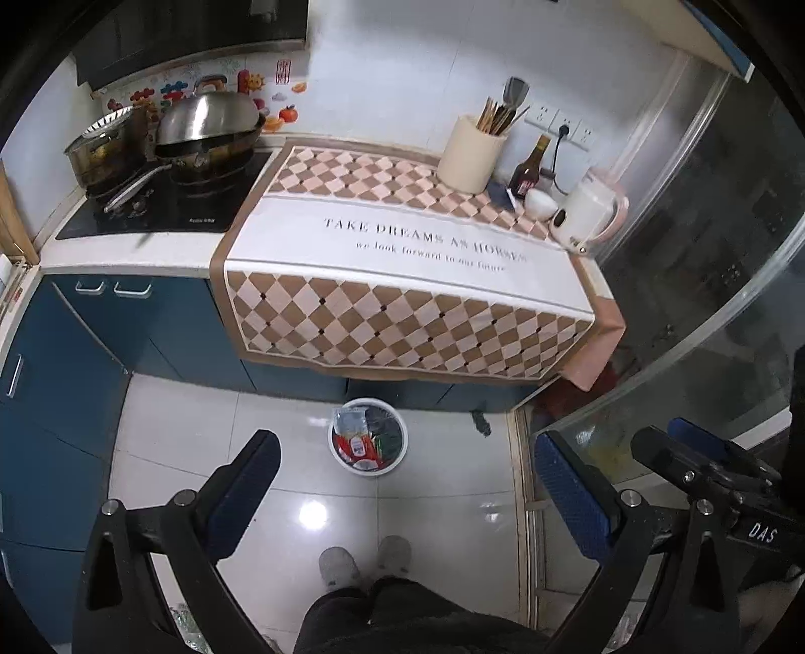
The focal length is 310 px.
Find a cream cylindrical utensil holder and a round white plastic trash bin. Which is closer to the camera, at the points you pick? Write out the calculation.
Cream cylindrical utensil holder: at (471, 154), depth ≈ 70.6 cm
Round white plastic trash bin: at (336, 456), depth ≈ 85.6 cm
Depths: 70.6 < 85.6
Closer: cream cylindrical utensil holder
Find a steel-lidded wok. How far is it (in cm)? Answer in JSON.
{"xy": [209, 131], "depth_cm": 44.1}
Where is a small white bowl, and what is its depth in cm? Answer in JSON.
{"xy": [541, 204], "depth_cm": 79.1}
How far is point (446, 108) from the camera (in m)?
0.714
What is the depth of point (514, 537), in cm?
105.7
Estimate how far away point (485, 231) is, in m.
0.722
